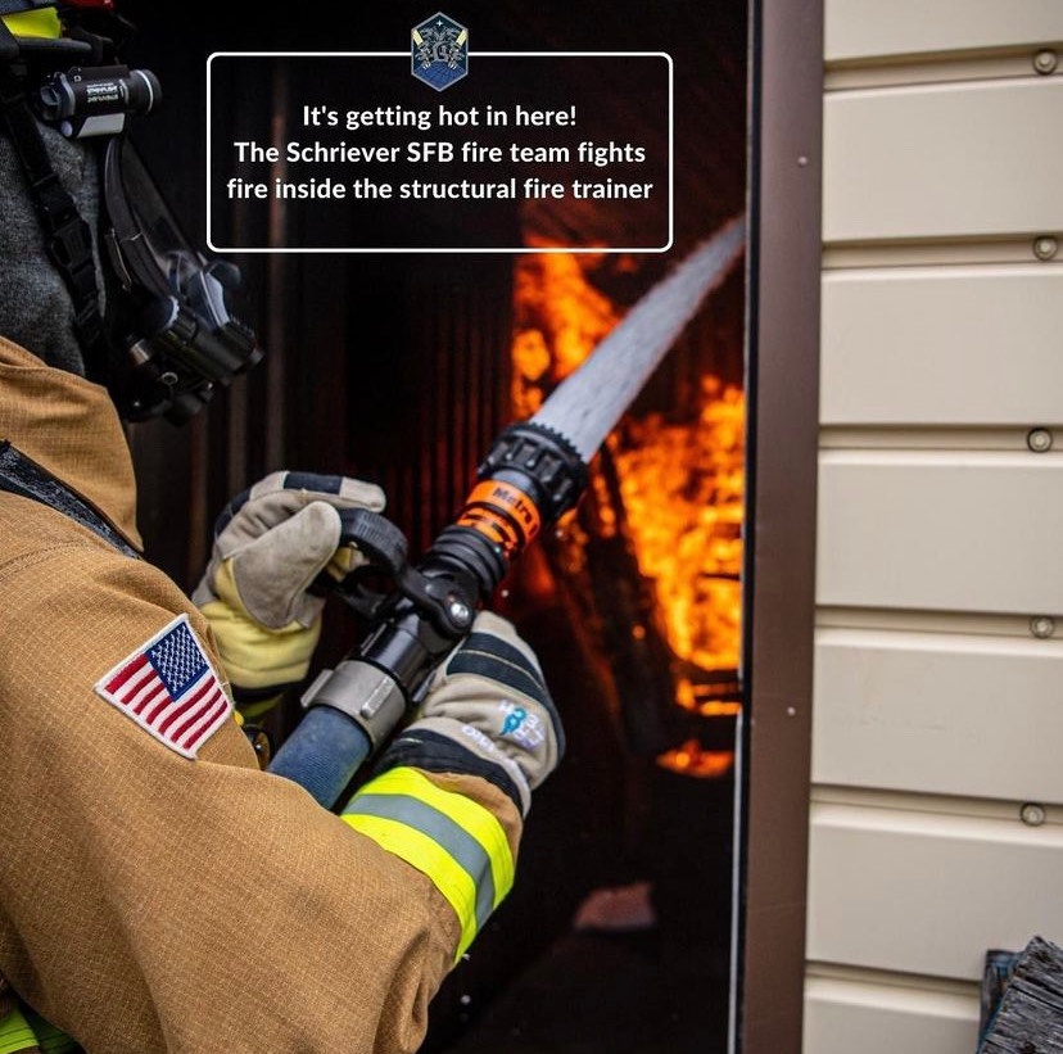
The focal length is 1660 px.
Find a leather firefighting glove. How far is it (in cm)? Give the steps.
Location: (277, 578)
Edge pixels: (236, 701), (311, 475)
Apparent size = sqrt((311 - 236)^2 + (701 - 475)^2) = 238 px
True size: about 21.6 cm
Depth = focal length * true size / apparent size = 1660 * 21.6 / 238 = 150.7 cm
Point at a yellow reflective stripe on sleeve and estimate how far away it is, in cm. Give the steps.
Location: (439, 841)
Edge pixels: (372, 781), (502, 898)
Apparent size = sqrt((502 - 372)^2 + (898 - 781)^2) = 175 px
True size: about 13.5 cm
Depth = focal length * true size / apparent size = 1660 * 13.5 / 175 = 128.1 cm
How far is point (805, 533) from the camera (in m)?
1.579
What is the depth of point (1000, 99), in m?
1.516
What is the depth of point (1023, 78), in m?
1.518
